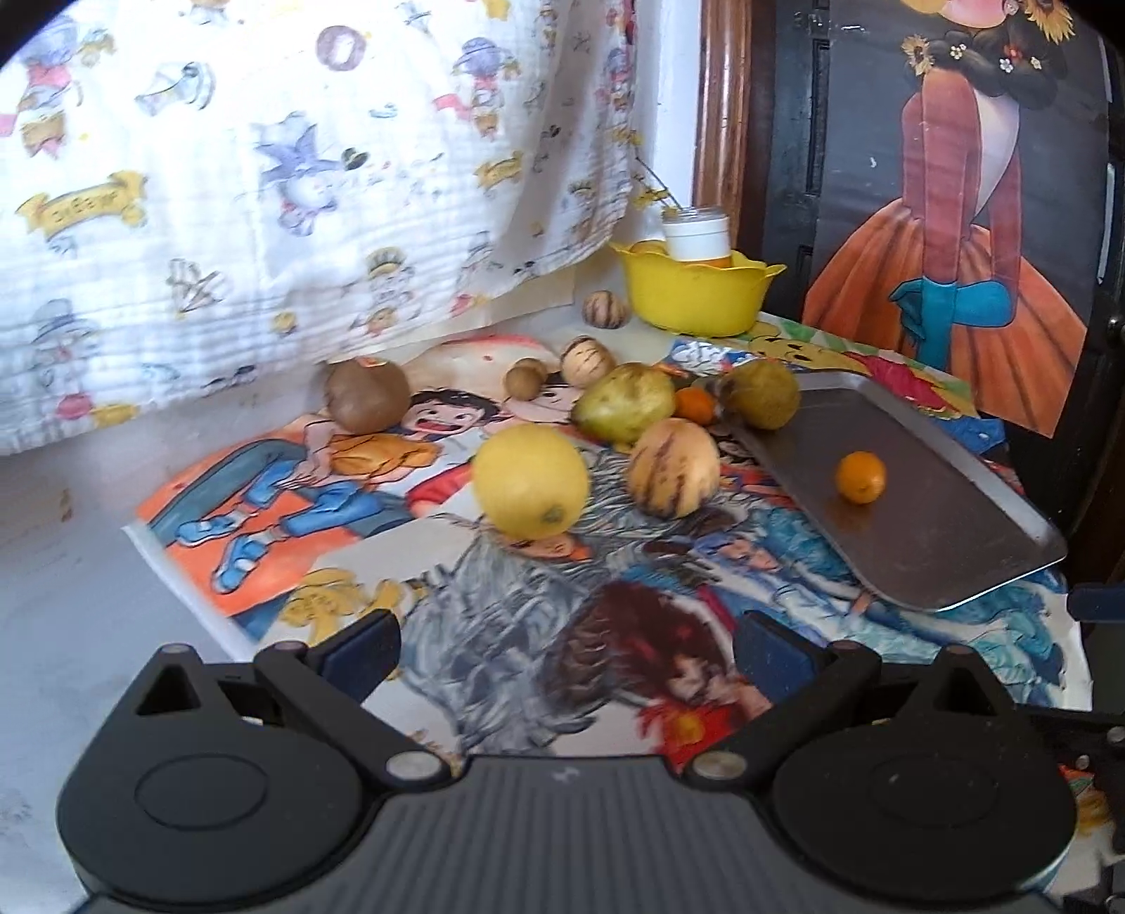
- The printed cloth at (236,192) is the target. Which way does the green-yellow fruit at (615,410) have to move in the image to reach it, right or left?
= left
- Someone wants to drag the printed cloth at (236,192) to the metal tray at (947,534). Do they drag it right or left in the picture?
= right
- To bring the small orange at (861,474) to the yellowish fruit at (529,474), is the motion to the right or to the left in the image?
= left
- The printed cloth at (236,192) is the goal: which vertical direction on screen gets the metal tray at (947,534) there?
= up
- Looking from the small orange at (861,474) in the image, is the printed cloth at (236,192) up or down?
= up
